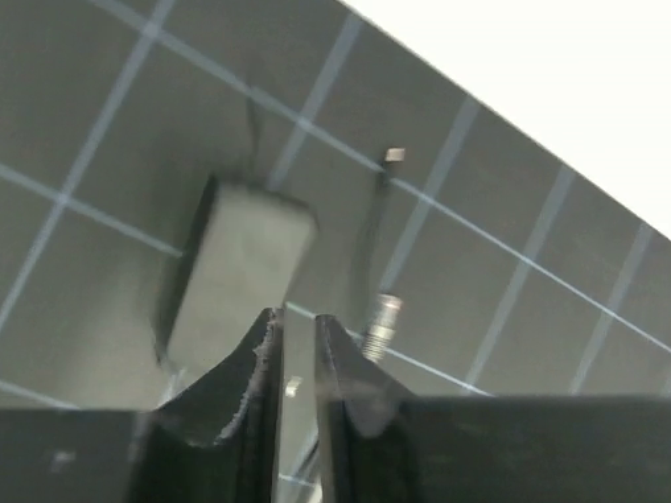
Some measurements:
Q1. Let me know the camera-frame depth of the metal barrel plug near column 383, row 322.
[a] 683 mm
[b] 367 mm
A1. b

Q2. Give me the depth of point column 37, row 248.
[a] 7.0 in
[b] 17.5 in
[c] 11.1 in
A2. c

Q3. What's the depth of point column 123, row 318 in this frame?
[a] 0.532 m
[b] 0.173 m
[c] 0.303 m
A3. c

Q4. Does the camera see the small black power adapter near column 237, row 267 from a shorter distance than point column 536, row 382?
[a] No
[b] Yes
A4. b

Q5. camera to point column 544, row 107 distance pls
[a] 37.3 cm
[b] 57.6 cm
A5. a

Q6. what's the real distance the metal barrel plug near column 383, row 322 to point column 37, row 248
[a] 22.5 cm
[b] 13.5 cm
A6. a

